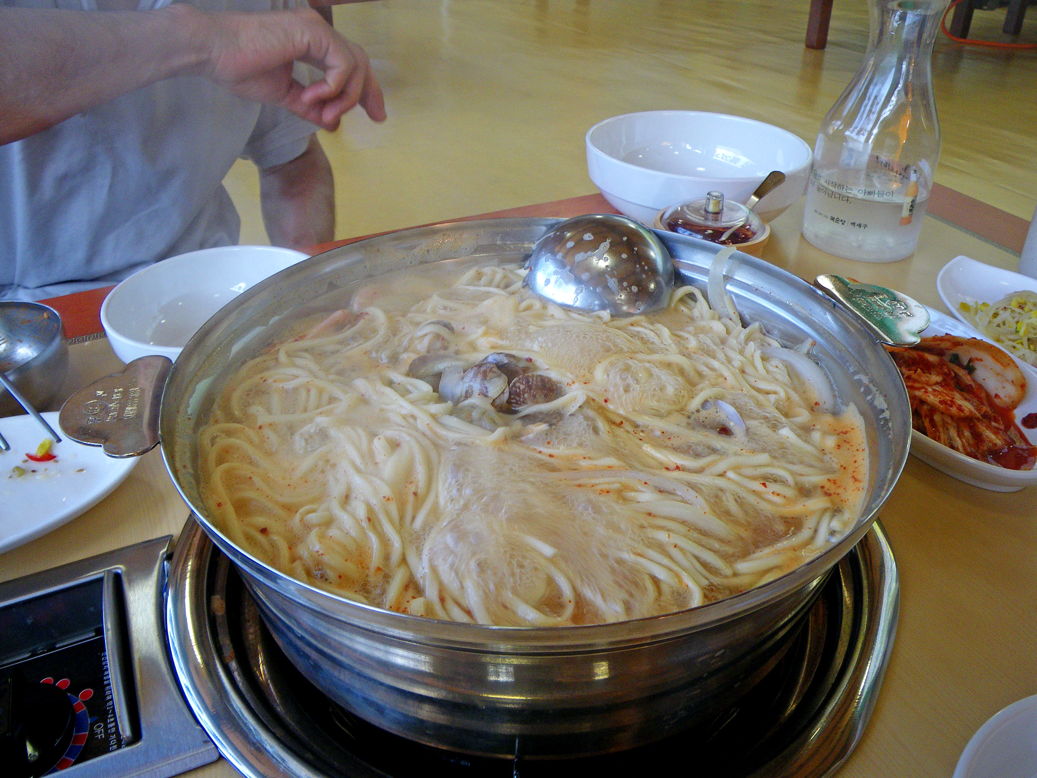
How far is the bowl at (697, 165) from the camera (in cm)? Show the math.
Edges: (587, 168), (810, 168)
True size ≈ 19.5 cm
Apparent size = 810 - 587 = 223 px
Focal length ≈ 840 px
Distance from the camera = focal length · true size / apparent size = 840 · 19.5 / 223 = 73.5 cm
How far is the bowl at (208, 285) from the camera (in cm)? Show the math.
Edges: (122, 361), (273, 246)
True size ≈ 12.1 cm
Apparent size = √((273 - 122)² + (361 - 246)²) = 190 px
Distance from the camera = focal length · true size / apparent size = 840 · 12.1 / 190 = 53.5 cm
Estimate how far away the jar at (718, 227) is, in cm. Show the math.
Edges: (661, 209), (768, 238)
True size ≈ 8.2 cm
Apparent size = √((768 - 661)² + (238 - 209)²) = 111 px
Distance from the camera = focal length · true size / apparent size = 840 · 8.2 / 111 = 62.1 cm
